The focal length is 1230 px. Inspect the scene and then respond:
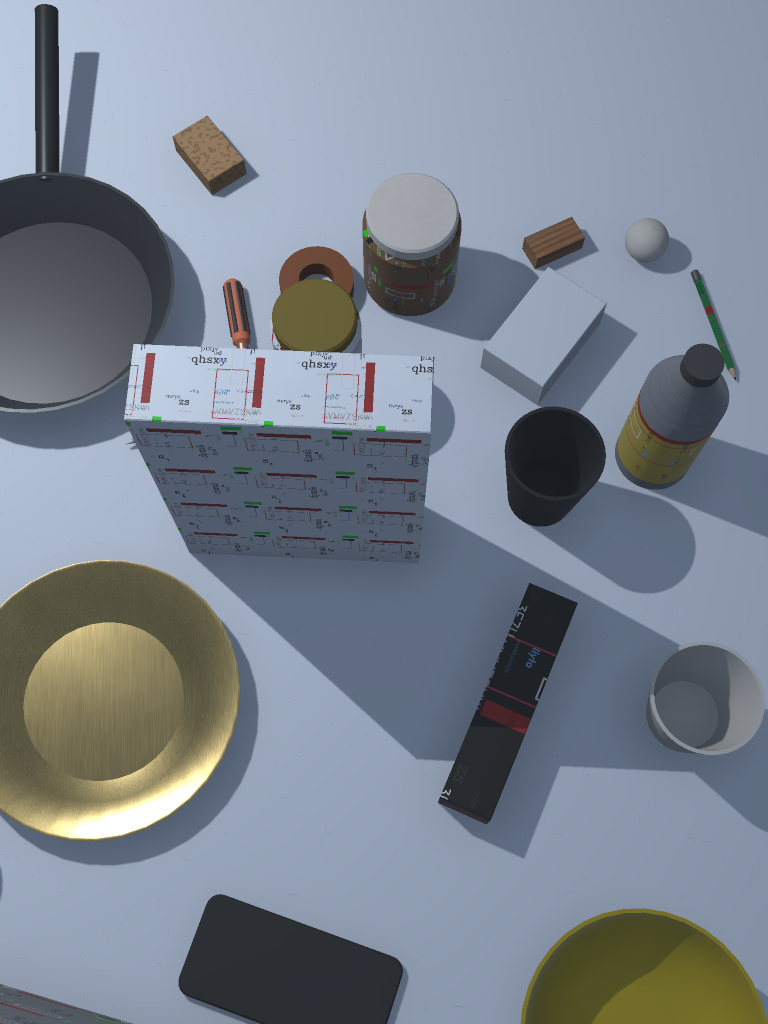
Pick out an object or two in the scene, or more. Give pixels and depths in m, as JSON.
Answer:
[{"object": "cup", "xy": [551, 463], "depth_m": 1.065}, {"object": "jar", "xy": [411, 244], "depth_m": 1.025}]

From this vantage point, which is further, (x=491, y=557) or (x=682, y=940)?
(x=491, y=557)

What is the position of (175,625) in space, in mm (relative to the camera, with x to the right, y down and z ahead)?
(-173, 94, 1021)

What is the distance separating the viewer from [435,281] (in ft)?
3.521

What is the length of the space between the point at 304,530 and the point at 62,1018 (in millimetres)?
392

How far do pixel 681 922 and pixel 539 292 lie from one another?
536 mm

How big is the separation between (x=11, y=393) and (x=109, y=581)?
20.6 cm

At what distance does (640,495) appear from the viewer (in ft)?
3.513

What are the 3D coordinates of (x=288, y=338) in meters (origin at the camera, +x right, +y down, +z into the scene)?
(-0.076, -0.139, 0.985)

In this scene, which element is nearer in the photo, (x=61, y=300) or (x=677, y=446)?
(x=677, y=446)

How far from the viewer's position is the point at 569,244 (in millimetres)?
1132

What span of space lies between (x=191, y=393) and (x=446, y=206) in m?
0.355

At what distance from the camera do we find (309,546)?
3.341 feet

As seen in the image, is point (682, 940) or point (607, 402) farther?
point (607, 402)

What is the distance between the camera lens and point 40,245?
1147 mm

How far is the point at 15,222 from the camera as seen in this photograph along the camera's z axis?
1148 mm

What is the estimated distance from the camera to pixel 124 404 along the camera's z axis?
1098 millimetres

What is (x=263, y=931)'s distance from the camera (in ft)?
3.099
